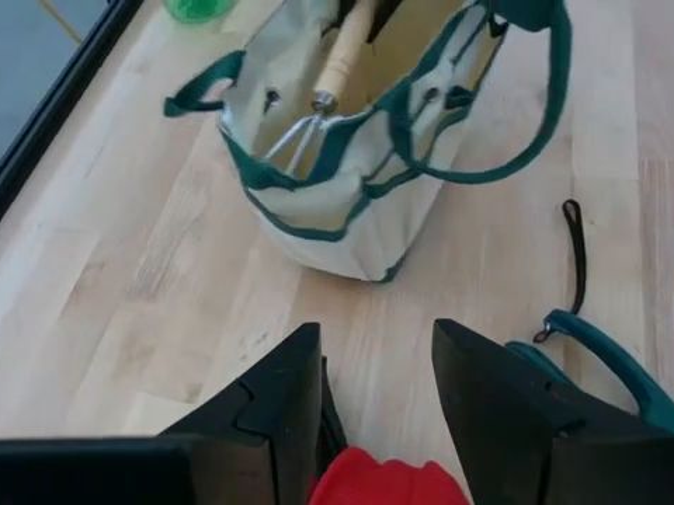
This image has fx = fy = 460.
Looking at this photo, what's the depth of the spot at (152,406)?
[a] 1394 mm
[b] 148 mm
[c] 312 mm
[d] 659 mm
[c]
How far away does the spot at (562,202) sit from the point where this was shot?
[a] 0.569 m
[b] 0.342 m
[b]
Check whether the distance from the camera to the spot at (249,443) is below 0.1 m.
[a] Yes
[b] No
[a]
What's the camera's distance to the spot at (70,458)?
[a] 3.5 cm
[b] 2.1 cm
[a]
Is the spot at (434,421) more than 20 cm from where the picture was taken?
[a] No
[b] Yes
[b]
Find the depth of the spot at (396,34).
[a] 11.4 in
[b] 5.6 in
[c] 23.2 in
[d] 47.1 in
[a]
